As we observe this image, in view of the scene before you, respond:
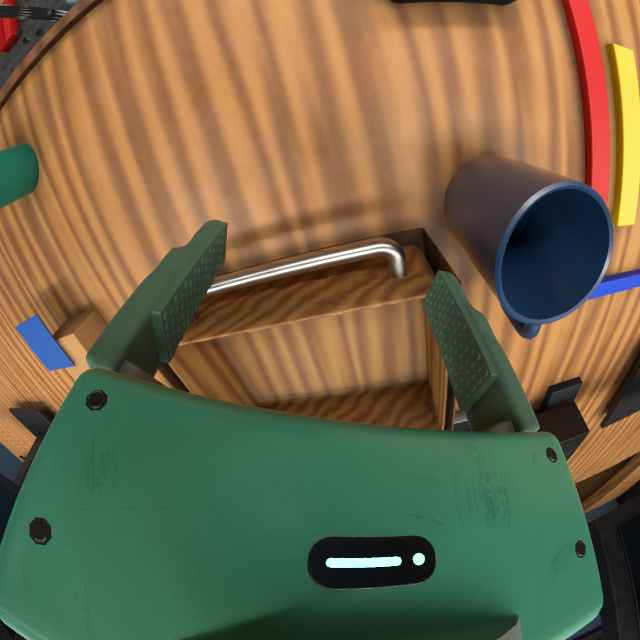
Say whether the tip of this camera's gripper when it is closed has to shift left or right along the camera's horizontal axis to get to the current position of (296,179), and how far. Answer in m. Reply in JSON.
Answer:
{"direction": "left", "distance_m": 0.024}

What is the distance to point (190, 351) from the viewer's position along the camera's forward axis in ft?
0.804

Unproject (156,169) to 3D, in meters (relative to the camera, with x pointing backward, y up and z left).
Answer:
(-0.200, 0.123, 0.134)

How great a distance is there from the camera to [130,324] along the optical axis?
0.069m

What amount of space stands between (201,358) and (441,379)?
20.8 centimetres

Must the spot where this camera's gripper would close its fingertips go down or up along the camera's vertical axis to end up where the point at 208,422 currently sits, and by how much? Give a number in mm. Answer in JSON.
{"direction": "down", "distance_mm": 43}

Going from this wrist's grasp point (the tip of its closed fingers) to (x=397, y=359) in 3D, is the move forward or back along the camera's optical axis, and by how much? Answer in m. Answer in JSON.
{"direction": "forward", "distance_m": 0.154}

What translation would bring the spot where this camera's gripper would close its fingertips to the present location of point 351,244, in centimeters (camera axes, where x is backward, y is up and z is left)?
(-3.7, 1.9, -1.3)

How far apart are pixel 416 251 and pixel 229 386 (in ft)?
0.726

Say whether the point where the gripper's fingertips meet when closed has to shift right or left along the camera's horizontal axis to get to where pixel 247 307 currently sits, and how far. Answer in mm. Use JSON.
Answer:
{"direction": "left", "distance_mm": 58}

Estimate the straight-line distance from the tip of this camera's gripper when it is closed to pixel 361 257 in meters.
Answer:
0.044

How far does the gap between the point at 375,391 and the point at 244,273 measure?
0.661 ft

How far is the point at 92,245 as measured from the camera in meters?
0.241

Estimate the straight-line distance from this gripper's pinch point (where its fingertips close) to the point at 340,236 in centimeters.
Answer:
9.9

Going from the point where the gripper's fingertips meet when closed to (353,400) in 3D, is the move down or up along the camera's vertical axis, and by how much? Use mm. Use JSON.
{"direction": "down", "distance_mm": 115}

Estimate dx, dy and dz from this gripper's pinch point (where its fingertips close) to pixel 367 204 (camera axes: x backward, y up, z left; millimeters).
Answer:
(-73, 61, -30)

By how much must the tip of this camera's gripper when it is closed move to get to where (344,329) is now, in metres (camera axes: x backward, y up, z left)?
(-0.133, -0.036, -0.016)

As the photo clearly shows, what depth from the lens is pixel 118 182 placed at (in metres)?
0.204

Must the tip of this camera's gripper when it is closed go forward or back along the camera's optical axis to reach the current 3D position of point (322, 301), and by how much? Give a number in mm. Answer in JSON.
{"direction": "forward", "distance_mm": 47}

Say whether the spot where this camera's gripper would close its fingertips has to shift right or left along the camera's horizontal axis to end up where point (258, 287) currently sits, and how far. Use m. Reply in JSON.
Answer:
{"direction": "left", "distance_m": 0.055}
